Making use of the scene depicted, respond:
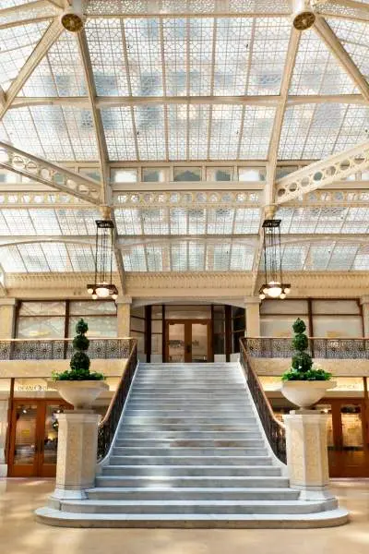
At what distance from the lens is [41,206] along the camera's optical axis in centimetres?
1502

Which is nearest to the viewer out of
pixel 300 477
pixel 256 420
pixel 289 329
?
pixel 300 477

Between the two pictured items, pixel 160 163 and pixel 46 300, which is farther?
pixel 46 300

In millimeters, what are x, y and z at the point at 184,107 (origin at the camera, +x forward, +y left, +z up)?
(13984, -12, 4401)

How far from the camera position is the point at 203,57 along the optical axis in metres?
12.5

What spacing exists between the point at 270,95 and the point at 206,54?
1786 millimetres

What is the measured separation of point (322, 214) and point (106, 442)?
10500 millimetres

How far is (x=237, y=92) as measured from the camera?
1345cm

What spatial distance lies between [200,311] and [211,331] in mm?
888

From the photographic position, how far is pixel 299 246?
1819 centimetres

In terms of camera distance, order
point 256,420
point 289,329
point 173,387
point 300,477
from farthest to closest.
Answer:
point 289,329
point 173,387
point 256,420
point 300,477

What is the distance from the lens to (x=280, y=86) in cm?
1261

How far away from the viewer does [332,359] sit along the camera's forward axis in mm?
16469

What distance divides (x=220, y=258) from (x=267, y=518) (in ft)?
39.9

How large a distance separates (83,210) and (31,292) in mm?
4141

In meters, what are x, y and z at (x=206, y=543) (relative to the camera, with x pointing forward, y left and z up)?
(6.08, -0.25, -3.01)

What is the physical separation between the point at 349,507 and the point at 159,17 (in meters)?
9.44

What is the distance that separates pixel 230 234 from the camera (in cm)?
1759

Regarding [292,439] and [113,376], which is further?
[113,376]

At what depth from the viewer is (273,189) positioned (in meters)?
14.9

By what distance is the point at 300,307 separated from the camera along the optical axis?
64.6 ft

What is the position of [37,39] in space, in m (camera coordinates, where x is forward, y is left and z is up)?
(11.73, 3.21, 5.18)

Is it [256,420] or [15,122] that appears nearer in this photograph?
[256,420]
